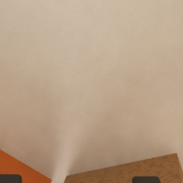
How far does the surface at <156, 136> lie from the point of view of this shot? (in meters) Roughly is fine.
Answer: 0.13 m
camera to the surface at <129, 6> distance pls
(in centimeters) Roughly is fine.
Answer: 11 cm
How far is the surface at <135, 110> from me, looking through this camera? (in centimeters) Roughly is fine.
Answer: 13 cm
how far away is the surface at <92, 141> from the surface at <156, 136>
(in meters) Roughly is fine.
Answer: 0.03 m
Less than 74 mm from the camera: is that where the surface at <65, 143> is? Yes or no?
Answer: no
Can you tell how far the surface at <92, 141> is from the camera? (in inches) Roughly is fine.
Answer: 5 in
